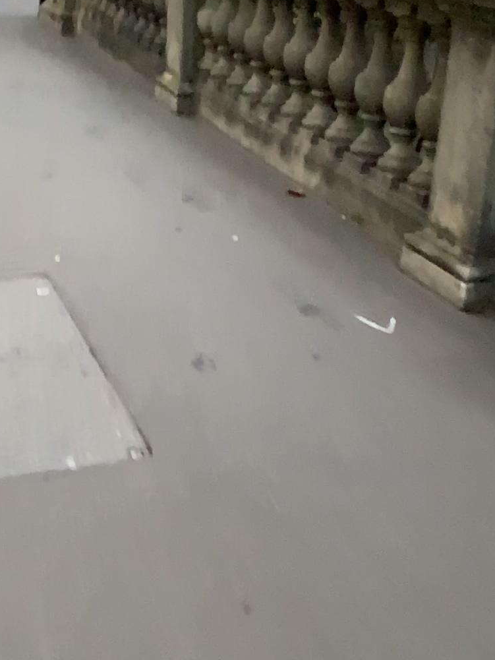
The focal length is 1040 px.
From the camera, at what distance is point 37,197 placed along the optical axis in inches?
180

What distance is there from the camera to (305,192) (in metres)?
4.80

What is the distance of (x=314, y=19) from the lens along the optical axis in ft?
16.1

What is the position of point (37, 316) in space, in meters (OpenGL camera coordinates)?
(-0.70, 0.05, -3.45)

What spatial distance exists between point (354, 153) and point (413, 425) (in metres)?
2.08

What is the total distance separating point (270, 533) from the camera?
2.37 meters

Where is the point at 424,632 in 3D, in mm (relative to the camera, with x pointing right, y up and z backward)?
(349, -602, -2081)

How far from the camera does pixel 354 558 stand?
2.30m

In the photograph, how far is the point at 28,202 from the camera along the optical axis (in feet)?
14.8

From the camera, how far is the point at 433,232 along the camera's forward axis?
392 centimetres

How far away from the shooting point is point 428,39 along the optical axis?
401 centimetres

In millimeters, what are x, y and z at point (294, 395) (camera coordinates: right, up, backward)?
(136, -188, -2994)

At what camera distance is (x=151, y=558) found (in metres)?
2.25
